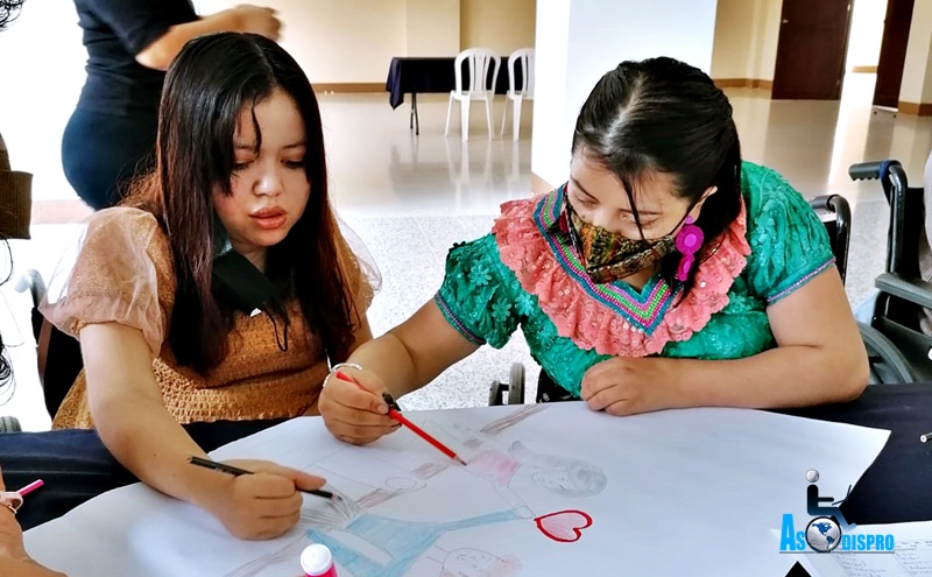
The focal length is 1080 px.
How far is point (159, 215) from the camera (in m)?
1.222
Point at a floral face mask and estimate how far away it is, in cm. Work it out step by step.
Location: (622, 248)
Edges: (576, 248), (697, 248)
Size in pixels = 697 - 576 = 121 px
Actual size ≈ 13.4 cm
Depth = focal length * actual size / size in pixels = 1080 * 13.4 / 121 = 119.6 cm
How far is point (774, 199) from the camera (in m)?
1.251
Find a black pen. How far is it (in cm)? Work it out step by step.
Location: (244, 471)
Edges: (188, 458), (332, 497)
Size in pixels = sqrt((332 - 188)^2 + (497 - 458)^2) = 149 px
Actual size ≈ 13.3 cm
Depth = focal length * actual size / size in pixels = 1080 * 13.3 / 149 = 96.4 cm
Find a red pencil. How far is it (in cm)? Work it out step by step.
Location: (409, 424)
Edges: (337, 371), (464, 464)
Size in pixels = sqrt((464 - 337)^2 + (464 - 371)^2) = 157 px
Actual size ≈ 15.6 cm
Depth = focal length * actual size / size in pixels = 1080 * 15.6 / 157 = 107.3 cm
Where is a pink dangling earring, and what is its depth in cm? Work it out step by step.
Location: (687, 247)
Edges: (683, 281), (691, 217)
Size in pixels = sqrt((691 - 683)^2 + (281 - 217)^2) = 64 px
Actual size ≈ 7.2 cm
Depth = focal length * actual size / size in pixels = 1080 * 7.2 / 64 = 121.5 cm
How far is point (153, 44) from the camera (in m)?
1.602
